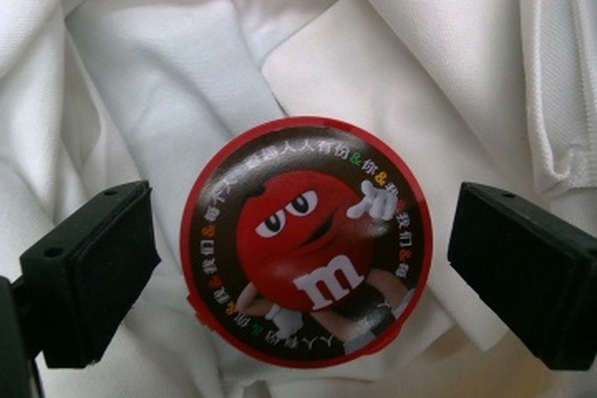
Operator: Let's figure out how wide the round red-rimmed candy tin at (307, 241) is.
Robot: 0.063 m.
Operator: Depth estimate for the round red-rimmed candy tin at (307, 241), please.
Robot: 0.088 m.
